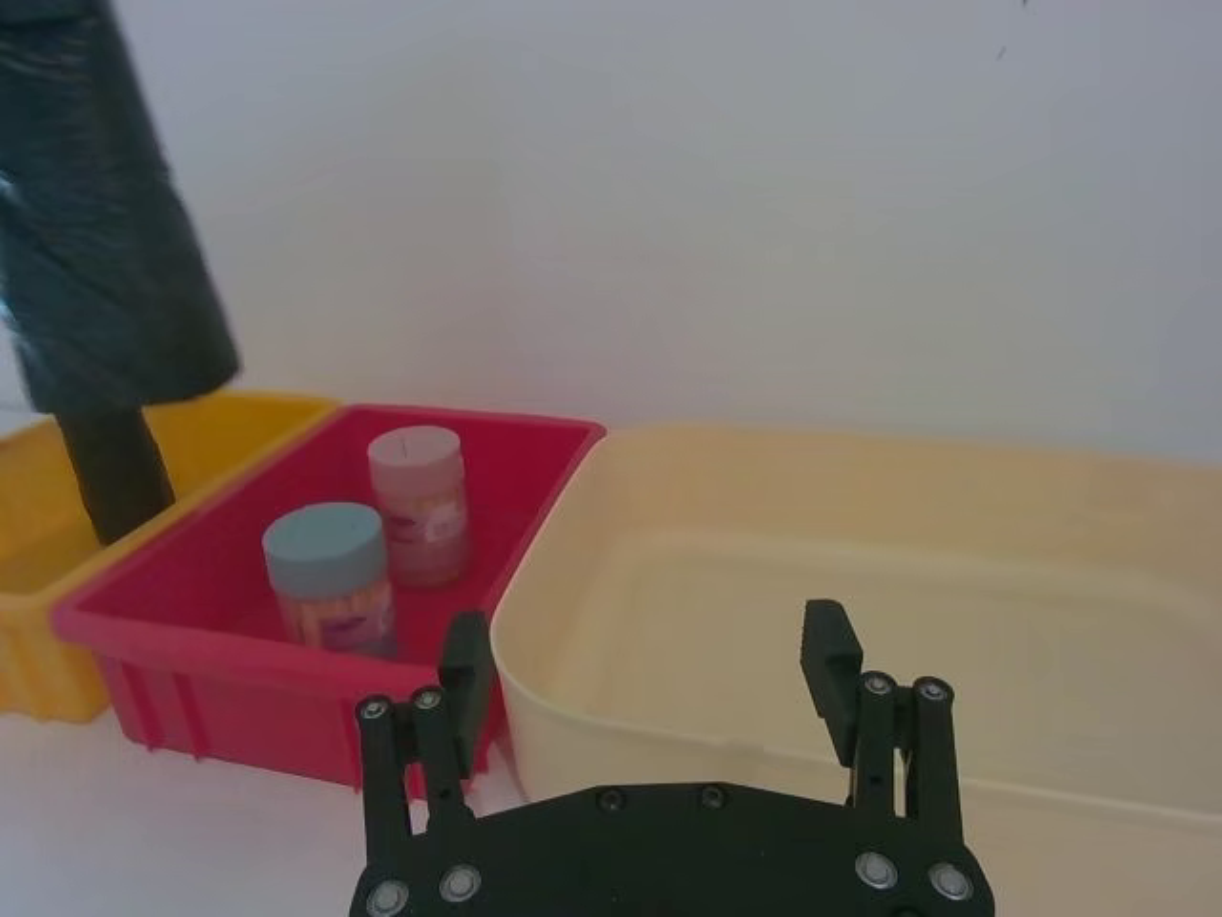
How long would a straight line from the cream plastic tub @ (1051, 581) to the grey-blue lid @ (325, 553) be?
I'd say 38.8 centimeters.
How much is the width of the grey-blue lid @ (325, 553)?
It's about 4.8 centimeters across.
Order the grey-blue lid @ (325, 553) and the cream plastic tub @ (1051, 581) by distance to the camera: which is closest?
The grey-blue lid sits closer.
